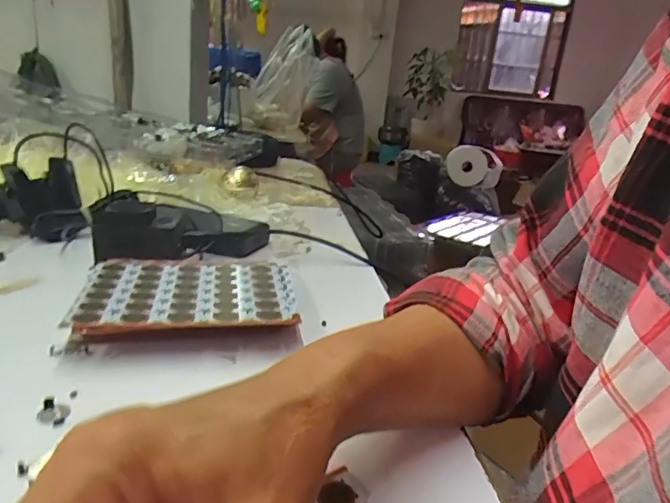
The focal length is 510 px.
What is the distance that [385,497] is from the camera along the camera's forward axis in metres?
0.24

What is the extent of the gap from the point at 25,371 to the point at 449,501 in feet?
0.87

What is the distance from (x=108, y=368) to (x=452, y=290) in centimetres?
22.7

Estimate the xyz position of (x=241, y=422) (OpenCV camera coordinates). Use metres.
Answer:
(-0.030, 0.056, 0.165)

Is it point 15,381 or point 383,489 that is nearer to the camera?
point 383,489

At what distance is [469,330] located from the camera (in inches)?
11.02

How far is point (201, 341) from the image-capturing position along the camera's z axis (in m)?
0.37

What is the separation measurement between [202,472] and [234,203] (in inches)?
23.38

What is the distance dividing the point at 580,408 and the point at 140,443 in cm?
17.7

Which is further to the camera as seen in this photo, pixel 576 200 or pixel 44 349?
pixel 44 349

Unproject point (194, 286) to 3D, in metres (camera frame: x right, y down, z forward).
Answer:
(-0.111, 0.027, 0.401)

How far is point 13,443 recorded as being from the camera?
0.844 feet

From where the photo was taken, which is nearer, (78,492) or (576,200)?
(78,492)

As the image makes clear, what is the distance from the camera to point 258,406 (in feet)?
0.57

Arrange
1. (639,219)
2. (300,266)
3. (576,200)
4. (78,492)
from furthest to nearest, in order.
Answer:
(300,266) > (576,200) > (639,219) > (78,492)

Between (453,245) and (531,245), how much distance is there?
177.5 centimetres

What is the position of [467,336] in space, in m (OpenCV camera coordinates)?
(0.073, 0.047, 0.279)

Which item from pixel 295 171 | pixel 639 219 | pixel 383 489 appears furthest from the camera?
pixel 295 171

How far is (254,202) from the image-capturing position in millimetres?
742

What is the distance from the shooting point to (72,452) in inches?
5.59

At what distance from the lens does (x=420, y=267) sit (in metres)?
1.28

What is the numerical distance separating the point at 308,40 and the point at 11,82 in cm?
103.1

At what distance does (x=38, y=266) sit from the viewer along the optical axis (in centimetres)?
47.4
